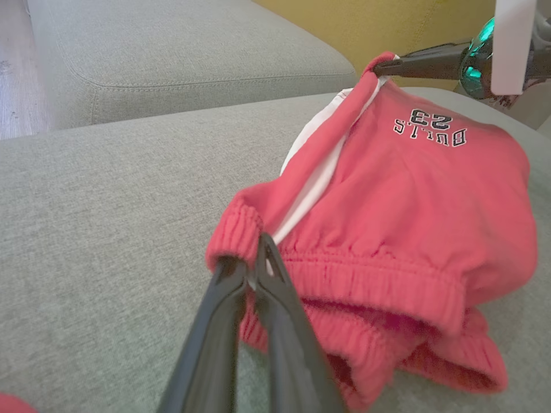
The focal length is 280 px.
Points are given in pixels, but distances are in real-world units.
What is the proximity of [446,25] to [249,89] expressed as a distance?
427 millimetres

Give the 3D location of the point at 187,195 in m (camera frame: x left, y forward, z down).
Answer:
(0.053, 0.165, -0.006)

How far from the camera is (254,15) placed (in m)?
0.603

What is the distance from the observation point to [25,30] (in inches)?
46.23

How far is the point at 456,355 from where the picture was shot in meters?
0.101

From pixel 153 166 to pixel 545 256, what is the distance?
0.276 meters

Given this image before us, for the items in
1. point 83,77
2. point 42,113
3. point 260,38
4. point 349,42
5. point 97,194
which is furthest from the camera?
point 42,113

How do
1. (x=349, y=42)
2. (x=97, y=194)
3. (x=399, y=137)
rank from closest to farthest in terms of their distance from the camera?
(x=97, y=194) < (x=399, y=137) < (x=349, y=42)

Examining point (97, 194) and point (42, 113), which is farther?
point (42, 113)

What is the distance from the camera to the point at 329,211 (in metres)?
0.134

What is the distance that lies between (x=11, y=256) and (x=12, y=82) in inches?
45.89

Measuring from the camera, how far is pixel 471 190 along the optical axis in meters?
0.185

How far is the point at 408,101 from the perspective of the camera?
0.281 meters

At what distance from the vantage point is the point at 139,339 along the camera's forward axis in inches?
4.02

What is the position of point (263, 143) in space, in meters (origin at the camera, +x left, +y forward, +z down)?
(0.010, 0.228, -0.050)

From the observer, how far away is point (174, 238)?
0.460 ft

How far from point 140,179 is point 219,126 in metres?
0.099

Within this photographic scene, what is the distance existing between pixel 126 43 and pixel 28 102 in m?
0.708

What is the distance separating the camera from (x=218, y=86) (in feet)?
1.370

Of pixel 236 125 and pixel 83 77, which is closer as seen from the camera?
pixel 236 125

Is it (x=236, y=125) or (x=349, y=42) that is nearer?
(x=236, y=125)

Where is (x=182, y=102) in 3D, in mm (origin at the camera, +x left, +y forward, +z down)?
(130, 389, -147)

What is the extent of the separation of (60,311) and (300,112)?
0.259 m
